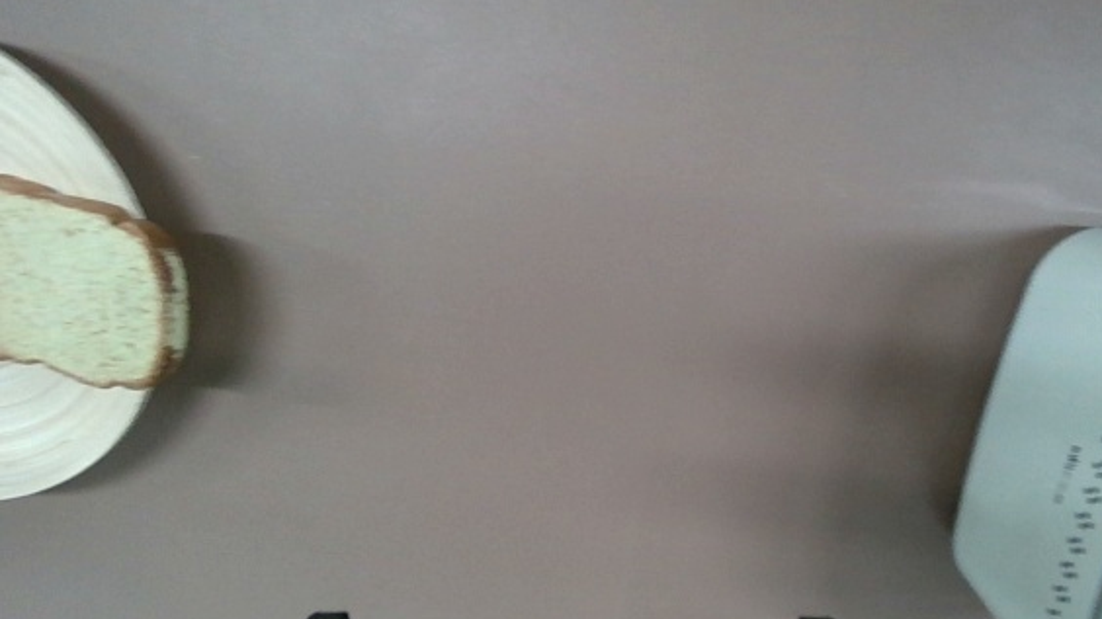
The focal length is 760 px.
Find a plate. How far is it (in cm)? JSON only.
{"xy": [63, 422], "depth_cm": 49.4}
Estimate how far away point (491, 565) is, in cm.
52.9
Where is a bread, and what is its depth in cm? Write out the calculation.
Location: (92, 278)
Edge pixels: (93, 202), (93, 385)
Span in the image = 385 - 202 = 183 px
Real span ~ 11.2 cm
Depth = focal length * real span / span in the image = 760 * 11.2 / 183 = 46.5 cm
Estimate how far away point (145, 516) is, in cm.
53.3
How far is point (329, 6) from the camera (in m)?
0.45
